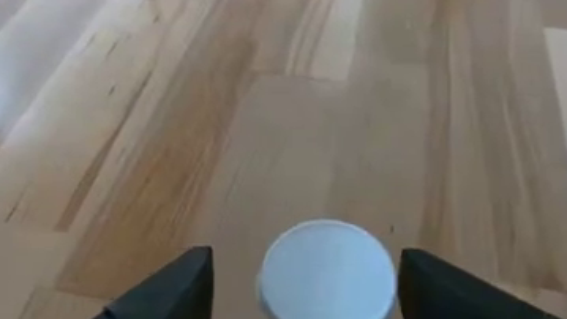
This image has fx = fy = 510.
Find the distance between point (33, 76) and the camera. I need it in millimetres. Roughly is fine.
About 231 millimeters
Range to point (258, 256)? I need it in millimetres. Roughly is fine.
About 168 millimeters
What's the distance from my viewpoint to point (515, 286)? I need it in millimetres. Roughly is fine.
About 159 millimeters
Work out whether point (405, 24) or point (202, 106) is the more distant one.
Point (405, 24)
